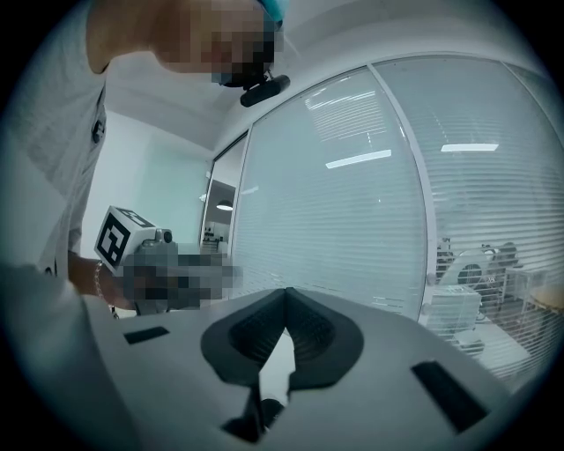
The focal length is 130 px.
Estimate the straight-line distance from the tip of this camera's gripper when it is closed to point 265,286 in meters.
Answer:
0.603

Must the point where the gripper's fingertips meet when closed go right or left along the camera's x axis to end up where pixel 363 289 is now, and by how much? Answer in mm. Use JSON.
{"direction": "right", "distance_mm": 277}

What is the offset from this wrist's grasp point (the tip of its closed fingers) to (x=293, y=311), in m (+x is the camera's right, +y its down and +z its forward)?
(0.014, 0.012, -0.017)

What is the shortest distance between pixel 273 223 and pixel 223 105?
7.657 ft

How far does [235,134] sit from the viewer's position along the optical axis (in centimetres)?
118.5

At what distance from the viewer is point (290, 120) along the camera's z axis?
2.389 ft

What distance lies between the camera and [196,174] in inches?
56.90

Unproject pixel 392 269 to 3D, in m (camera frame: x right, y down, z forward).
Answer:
(0.344, 0.142, 0.338)

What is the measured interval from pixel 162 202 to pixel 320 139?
5.427 ft

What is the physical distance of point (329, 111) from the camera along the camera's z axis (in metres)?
0.563

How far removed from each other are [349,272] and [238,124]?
64.23 inches

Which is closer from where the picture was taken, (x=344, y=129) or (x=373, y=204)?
(x=373, y=204)

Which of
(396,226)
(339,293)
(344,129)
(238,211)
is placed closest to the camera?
(396,226)

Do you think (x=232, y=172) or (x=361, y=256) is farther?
(x=232, y=172)

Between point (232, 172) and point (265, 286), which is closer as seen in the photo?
point (265, 286)

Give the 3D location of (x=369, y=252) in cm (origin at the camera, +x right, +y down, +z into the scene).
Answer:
(28.7, 9.4, 39.2)

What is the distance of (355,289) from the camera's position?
1.304ft

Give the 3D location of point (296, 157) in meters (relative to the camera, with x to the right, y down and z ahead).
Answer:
(0.070, -0.349, 0.648)

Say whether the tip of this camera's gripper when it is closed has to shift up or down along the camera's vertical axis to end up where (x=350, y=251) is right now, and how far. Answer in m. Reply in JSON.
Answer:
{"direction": "down", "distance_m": 0.043}

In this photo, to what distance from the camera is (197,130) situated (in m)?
1.408

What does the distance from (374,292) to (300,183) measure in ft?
1.756

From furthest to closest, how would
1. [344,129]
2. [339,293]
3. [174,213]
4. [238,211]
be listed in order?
[174,213] → [238,211] → [344,129] → [339,293]

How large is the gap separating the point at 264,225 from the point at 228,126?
4.910 ft

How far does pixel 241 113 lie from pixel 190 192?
111.5 cm

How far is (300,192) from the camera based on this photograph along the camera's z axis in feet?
1.963

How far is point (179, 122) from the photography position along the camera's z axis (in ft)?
3.989

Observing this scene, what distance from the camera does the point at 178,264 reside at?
0.409 feet
